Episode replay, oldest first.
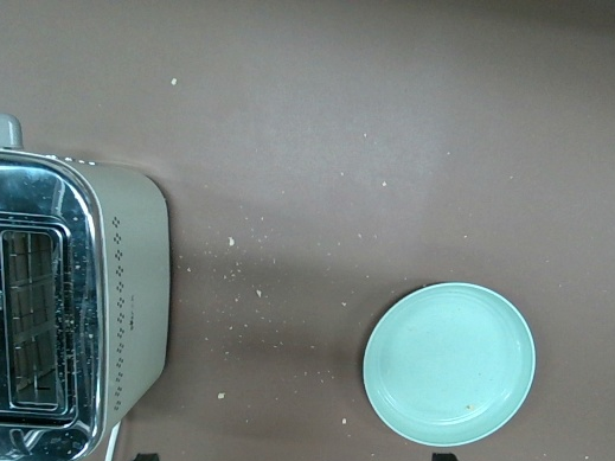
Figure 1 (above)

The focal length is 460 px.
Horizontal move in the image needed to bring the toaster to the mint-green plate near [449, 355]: right.
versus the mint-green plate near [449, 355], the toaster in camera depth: closer
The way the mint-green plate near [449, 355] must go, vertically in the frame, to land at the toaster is up.
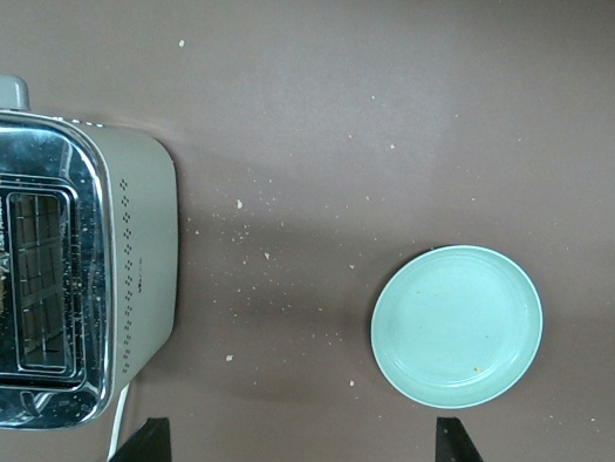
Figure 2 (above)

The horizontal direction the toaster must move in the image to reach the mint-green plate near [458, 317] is right.
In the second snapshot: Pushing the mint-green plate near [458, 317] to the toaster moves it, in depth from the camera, closer
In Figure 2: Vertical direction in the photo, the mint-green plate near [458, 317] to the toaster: up.
